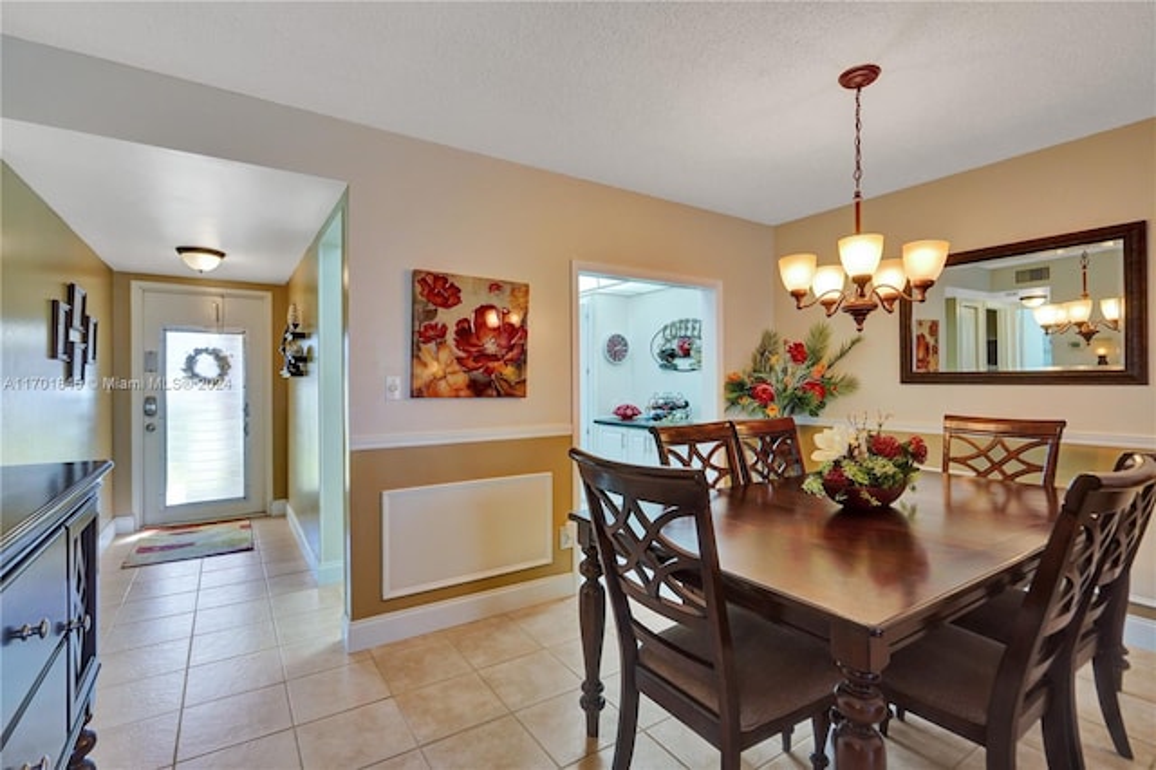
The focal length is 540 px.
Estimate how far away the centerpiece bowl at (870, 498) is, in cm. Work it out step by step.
Opposite edges: (824, 488), (904, 492)
Physical size ~ 28.3 cm
Size in pixels = sqrt((904 - 824)**2 + (492 - 488)**2) = 80 px
Distance = focal length * physical size / size in pixels = 540 * 28.3 / 80 = 191.0 cm
